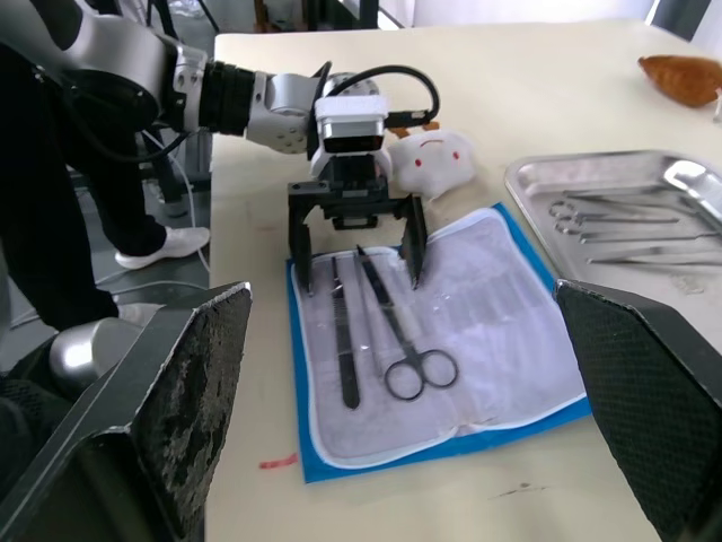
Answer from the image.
How far is pixel 608,420 from where the picture was taken?
A: 5.4 in
B: 3.2 in
C: 9.3 in
B: 3.2 in

Distance of pixel 623,156 from camera < 30 in?
A: Yes
B: No
A: Yes

what is distance of pixel 404,191 to the camera
A: 14.9 in
B: 32.0 in
C: 21.8 in
D: 10.2 in
A: 14.9 in

which is deeper pixel 714,442 or pixel 420,400
A: pixel 420,400
B: pixel 714,442
A: pixel 420,400

